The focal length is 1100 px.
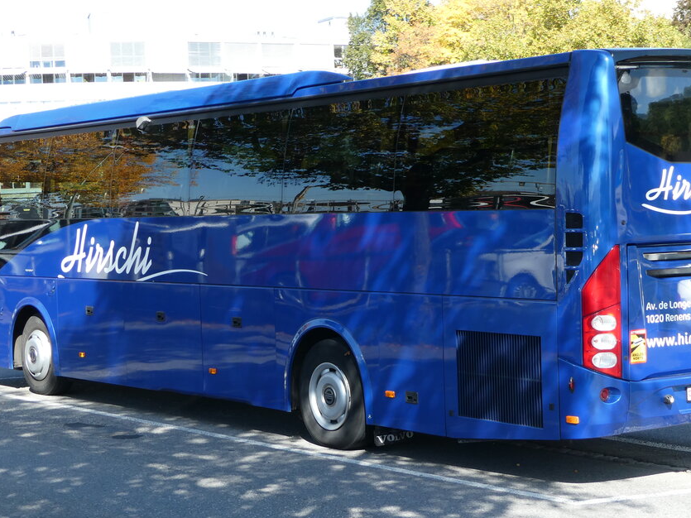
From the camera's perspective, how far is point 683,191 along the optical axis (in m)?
8.34

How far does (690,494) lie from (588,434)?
984 millimetres

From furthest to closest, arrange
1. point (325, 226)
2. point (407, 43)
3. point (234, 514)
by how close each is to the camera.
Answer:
1. point (407, 43)
2. point (325, 226)
3. point (234, 514)

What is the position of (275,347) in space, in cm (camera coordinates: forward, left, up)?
(1076, 69, -87)

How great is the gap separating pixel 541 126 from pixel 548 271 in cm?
112

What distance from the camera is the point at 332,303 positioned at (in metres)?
10.1

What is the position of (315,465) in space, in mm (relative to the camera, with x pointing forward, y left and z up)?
(9604, 262, -1814)

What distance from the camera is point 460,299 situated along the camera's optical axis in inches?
350

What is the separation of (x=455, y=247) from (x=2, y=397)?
7.98 m

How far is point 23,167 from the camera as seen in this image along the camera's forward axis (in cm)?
1420

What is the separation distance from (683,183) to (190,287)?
5.51 m

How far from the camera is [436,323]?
9116 millimetres

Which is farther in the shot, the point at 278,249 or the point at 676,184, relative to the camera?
the point at 278,249

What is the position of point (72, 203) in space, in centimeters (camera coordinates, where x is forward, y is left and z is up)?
(1339, 331, 67)

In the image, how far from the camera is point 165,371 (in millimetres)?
12247

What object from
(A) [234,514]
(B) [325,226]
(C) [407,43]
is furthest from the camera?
(C) [407,43]

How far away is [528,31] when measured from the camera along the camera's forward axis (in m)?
41.2

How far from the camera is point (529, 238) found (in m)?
8.27

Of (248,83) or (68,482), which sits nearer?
(68,482)

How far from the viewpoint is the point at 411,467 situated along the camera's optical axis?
9.48 metres

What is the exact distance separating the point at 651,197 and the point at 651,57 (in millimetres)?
1069

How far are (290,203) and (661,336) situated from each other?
385cm

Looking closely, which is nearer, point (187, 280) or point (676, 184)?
point (676, 184)
